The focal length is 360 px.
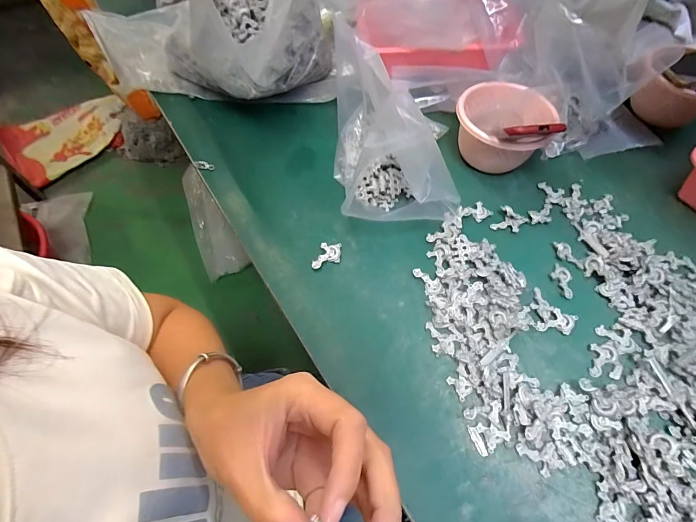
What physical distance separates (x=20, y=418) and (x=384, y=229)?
442 mm

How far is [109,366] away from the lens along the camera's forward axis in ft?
0.780

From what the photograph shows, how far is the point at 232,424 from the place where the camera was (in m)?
0.190

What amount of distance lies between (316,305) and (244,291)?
84.8 centimetres

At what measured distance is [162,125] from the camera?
4.856 ft

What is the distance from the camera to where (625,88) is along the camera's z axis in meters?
0.521

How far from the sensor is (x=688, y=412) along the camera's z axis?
0.395m

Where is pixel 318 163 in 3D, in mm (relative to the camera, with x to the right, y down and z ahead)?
(-50, -165, 610)

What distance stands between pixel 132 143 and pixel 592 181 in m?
1.717

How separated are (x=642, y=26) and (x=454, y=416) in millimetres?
741

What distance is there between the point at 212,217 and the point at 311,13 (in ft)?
2.835

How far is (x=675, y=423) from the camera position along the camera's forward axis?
0.405 m

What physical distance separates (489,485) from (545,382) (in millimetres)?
137

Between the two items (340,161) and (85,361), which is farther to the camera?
(340,161)

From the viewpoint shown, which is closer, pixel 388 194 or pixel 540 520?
pixel 540 520

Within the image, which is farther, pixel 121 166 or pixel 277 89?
pixel 121 166

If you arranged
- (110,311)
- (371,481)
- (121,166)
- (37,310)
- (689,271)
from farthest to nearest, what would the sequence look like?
(121,166), (689,271), (110,311), (37,310), (371,481)

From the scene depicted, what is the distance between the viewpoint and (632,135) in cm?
66.9

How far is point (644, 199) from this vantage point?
23.30 inches

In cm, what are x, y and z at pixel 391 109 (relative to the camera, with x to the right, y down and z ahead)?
(5.4, -18.9, 45.3)

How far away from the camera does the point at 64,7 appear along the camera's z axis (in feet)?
4.083

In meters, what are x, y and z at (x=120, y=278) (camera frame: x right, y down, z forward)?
(-0.214, 0.017, 0.339)

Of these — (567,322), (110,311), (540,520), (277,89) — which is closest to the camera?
(110,311)
